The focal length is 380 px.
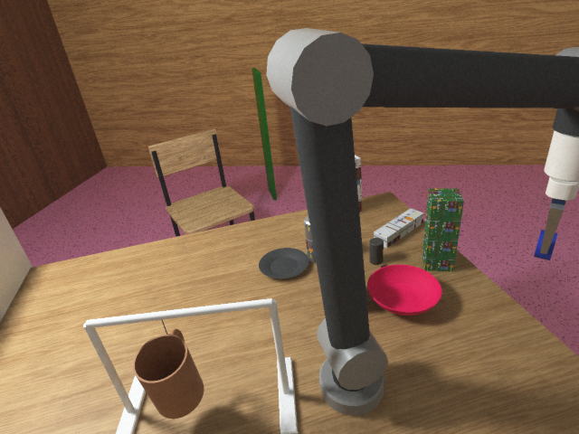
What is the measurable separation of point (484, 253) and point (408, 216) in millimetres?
1534

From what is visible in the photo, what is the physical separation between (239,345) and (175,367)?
18.9 centimetres

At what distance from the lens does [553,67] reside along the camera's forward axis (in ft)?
1.645

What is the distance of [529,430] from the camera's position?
0.636 metres

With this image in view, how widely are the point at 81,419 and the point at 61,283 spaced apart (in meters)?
0.502

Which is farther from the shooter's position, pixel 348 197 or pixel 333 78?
pixel 348 197

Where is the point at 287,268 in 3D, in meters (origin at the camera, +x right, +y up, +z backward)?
(-0.006, -0.142, -1.068)

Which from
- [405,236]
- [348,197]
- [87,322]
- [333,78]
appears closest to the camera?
[333,78]

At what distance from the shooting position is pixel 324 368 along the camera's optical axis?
0.738 metres

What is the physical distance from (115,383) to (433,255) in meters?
0.766

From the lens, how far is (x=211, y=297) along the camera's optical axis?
1000 millimetres

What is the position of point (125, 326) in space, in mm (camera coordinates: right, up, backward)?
(-401, -268, -936)

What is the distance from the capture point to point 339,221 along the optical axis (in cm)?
50.2

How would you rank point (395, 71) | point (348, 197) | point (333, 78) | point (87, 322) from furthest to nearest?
point (87, 322) > point (348, 197) > point (395, 71) > point (333, 78)

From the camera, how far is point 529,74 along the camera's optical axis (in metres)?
0.489

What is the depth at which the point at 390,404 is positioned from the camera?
699 millimetres

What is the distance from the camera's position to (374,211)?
129.8cm

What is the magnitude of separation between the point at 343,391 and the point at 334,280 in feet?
0.857

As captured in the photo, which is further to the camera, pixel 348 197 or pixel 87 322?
pixel 87 322

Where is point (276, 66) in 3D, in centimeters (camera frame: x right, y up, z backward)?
(-1.5, 16.9, -43.1)

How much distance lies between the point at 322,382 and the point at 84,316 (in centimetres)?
64.9

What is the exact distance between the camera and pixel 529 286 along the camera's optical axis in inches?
84.15
